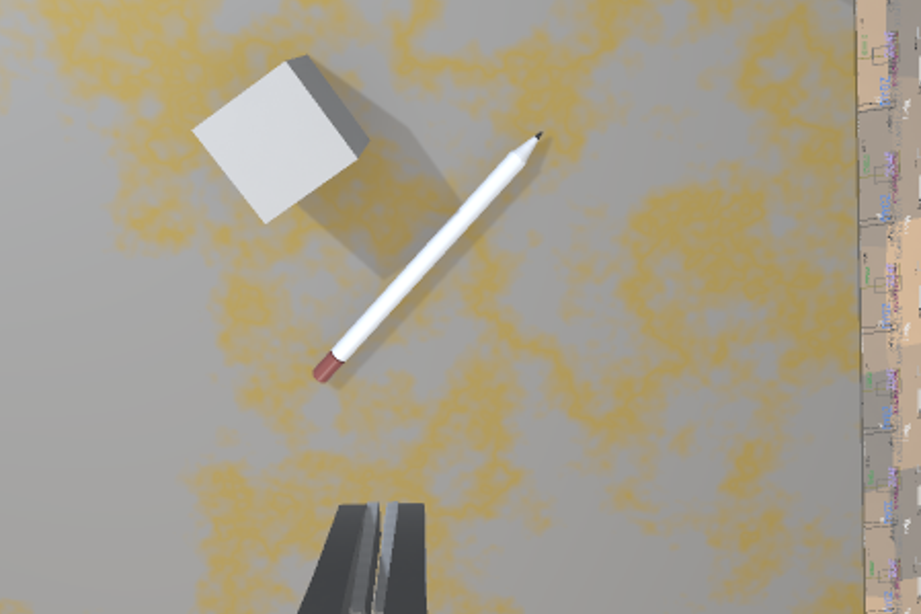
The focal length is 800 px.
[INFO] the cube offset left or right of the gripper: Left by 4.7cm.
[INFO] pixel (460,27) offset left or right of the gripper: Right by 1.2cm.
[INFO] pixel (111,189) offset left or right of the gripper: Left by 12.3cm.
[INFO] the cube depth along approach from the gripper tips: 17.2cm.
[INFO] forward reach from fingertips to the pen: 20.1cm.
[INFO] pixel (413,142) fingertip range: 21.1cm.
